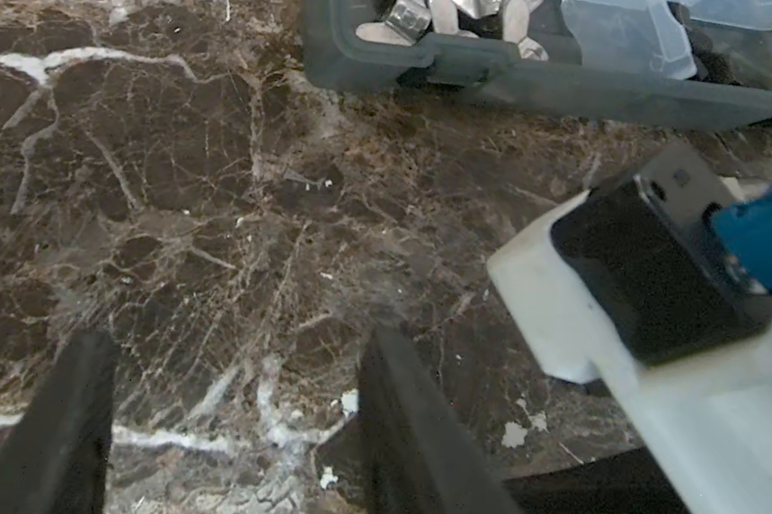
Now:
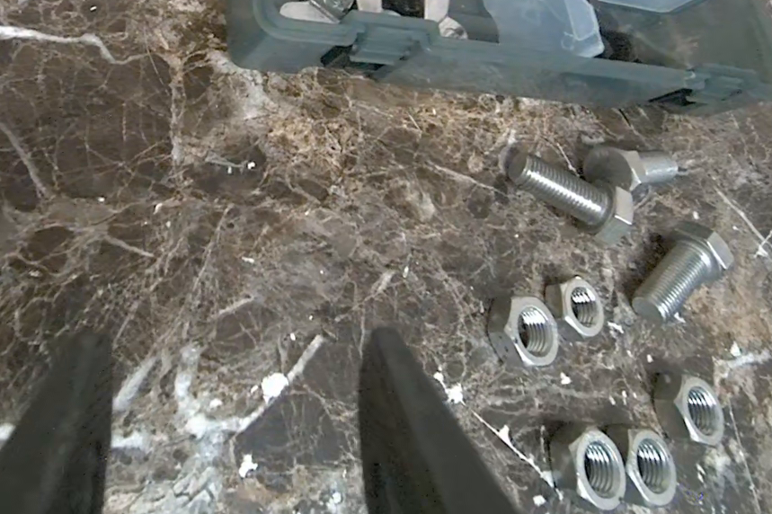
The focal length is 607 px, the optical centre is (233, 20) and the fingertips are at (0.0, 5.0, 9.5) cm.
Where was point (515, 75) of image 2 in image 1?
[599, 97]
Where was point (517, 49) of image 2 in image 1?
[601, 71]
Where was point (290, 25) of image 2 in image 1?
[366, 47]
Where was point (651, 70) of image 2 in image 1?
[749, 93]
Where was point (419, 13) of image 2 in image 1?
[497, 34]
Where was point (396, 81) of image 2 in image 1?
[474, 102]
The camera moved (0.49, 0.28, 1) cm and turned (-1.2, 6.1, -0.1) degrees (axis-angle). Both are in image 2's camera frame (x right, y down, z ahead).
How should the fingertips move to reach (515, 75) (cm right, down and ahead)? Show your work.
Match in image 1: (599, 97)
Lens distortion: small
With the camera's turn undone = (599, 97) rotated by (1.2, -6.1, 0.1) degrees = (515, 81)
Shift in y = 81 - 75 = 6 px, too small to triangulate
Estimated depth: about 25.6 cm
Right of the camera = (x - centre x) * depth / focal length = (515 - 233) * 25.6 / 607 = 11.9 cm
Down from the camera = (y - centre y) * depth / focal length = (75 - 20) * 25.6 / 607 = 2.3 cm
From the fingertips = (right, down, depth) - fingertips = (11.9, 2.3, 25.6) - (0.0, 5.0, 9.5) = (11.9, -2.7, 16.1) cm
Between the fingers? no
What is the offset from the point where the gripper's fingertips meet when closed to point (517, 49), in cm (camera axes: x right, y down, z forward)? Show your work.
Match in image 1: (601, 71)
Lens distortion: small
With the camera's turn undone = (601, 71) rotated by (1.2, -6.1, 0.1) degrees = (517, 56)
Shift in y = 56 - 49 = 7 px, too small to triangulate
Estimated depth: about 24.1 cm
Right of the camera = (x - centre x) * depth / focal length = (517 - 233) * 24.1 / 607 = 11.3 cm
Down from the camera = (y - centre y) * depth / focal length = (49 - 20) * 24.1 / 607 = 1.2 cm
From the fingertips = (right, down, depth) - fingertips = (11.3, 1.2, 24.1) - (0.0, 5.0, 9.5) = (11.3, -3.8, 14.6) cm
Between the fingers? no
